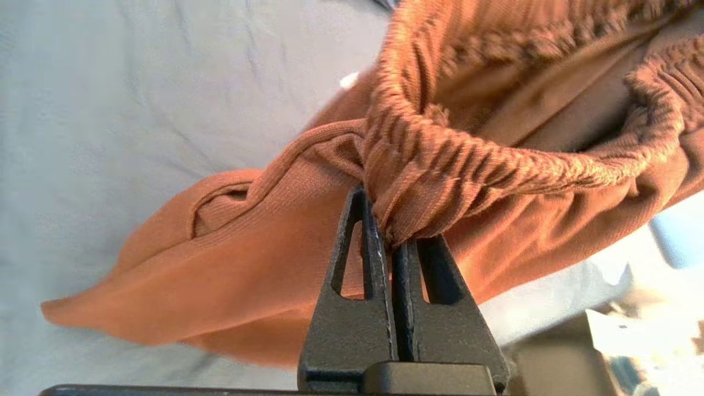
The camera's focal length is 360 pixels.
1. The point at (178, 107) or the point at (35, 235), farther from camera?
The point at (178, 107).
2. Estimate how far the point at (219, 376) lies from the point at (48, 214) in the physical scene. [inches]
11.7 inches.
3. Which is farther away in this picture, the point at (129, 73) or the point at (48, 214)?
The point at (129, 73).
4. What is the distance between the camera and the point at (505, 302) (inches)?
32.3 inches.
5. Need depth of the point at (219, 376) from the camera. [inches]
19.0 inches.
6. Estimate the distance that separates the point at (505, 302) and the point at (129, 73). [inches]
34.0 inches.
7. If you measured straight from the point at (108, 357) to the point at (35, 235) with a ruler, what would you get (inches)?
6.7 inches.
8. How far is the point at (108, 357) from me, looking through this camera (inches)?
16.8 inches.
